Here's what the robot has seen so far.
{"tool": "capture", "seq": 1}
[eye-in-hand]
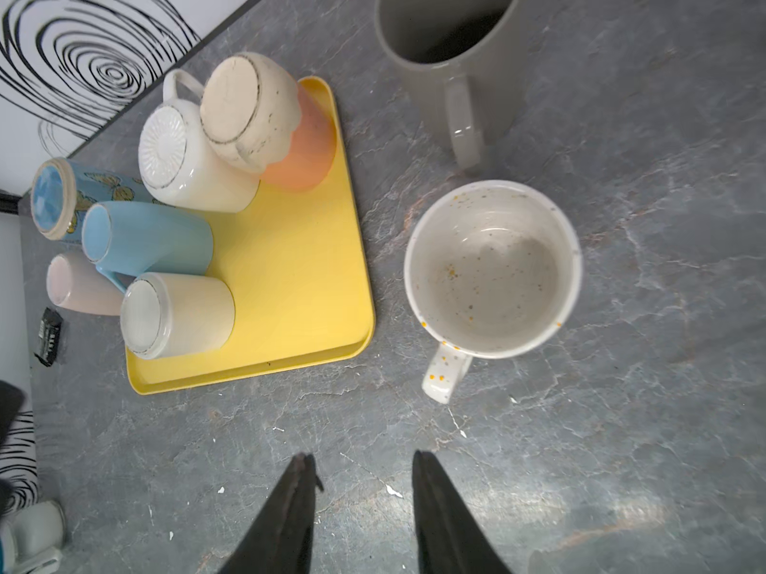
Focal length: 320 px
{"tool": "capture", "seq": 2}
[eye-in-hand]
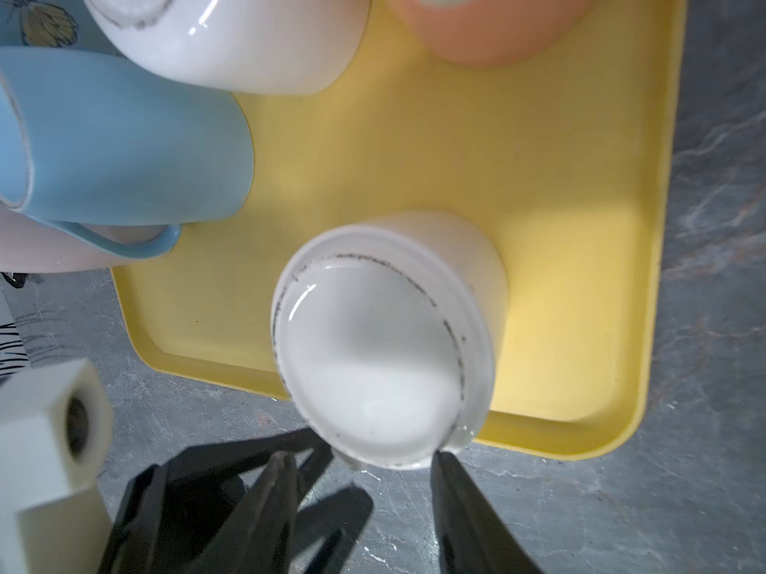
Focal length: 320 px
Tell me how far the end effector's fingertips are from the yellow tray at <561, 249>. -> 12.1 cm
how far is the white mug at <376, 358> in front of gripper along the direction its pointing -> 2.1 cm
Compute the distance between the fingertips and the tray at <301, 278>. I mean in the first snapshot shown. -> 25.7 cm
